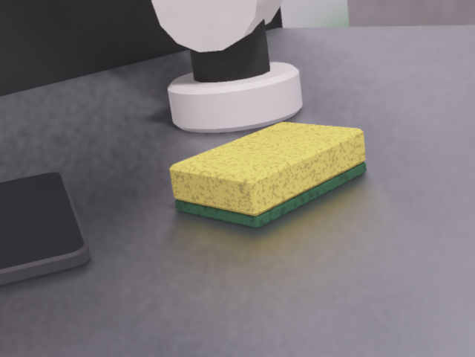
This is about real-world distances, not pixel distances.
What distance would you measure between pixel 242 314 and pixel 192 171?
0.120 metres

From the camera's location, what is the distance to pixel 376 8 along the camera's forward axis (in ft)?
16.147

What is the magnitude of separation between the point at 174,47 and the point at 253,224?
0.709m

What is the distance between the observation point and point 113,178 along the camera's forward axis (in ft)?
1.586

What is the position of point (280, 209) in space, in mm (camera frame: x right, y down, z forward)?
(22, 16, 376)

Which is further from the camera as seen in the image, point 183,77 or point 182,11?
point 183,77

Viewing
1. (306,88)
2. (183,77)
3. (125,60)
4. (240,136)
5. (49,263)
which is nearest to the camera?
(49,263)

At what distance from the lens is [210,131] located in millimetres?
567

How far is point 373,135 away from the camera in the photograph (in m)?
0.501

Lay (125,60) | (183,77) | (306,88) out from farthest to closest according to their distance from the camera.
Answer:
(125,60), (306,88), (183,77)

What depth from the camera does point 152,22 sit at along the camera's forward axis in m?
1.008

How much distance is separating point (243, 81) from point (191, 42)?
49 mm

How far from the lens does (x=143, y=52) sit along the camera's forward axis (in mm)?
1005

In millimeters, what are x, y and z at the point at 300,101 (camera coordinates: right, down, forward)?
(51, -61, 594)

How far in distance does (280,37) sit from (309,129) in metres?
0.643

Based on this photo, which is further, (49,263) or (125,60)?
(125,60)

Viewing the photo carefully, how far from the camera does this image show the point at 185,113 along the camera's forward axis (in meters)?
0.573

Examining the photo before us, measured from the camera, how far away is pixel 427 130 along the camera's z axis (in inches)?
19.54

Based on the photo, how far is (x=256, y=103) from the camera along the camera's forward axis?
1.824 ft

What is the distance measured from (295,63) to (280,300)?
563 mm

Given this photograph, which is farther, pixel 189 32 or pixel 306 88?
pixel 306 88

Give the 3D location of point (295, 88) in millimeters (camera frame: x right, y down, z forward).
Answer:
(45, -70, 579)

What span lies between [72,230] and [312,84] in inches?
14.80
